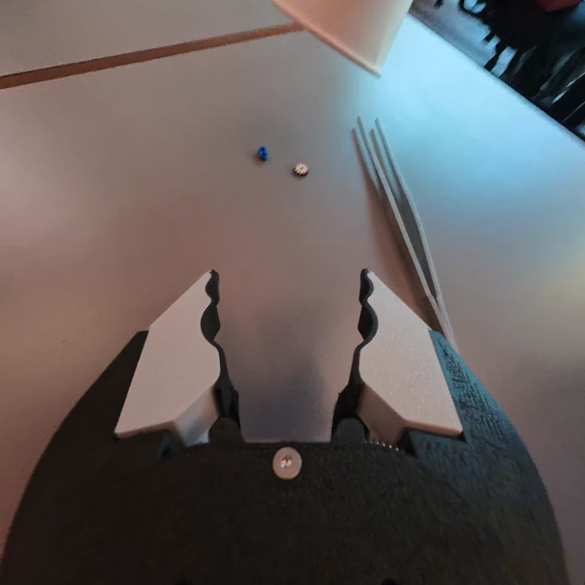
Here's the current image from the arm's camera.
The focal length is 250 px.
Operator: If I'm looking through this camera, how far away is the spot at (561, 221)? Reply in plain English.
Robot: From the look of it, the spot at (561, 221) is 275 mm from the camera.
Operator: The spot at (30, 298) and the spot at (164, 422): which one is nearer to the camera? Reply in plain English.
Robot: Between the spot at (30, 298) and the spot at (164, 422), the lens is nearest to the spot at (164, 422).
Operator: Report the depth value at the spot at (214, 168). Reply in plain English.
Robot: In this image, the depth of the spot at (214, 168) is roughly 236 mm.
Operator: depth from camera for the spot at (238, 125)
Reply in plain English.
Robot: The distance from the camera to the spot at (238, 125) comes out to 262 mm.
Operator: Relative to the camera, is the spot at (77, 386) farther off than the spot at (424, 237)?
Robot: nope
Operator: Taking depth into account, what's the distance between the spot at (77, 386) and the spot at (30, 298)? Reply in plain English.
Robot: A string stretched from the spot at (77, 386) to the spot at (30, 298) would measure 73 mm.
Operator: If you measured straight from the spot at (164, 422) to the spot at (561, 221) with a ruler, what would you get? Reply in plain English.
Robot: distance from the spot at (164, 422) to the spot at (561, 221) is roughly 412 mm
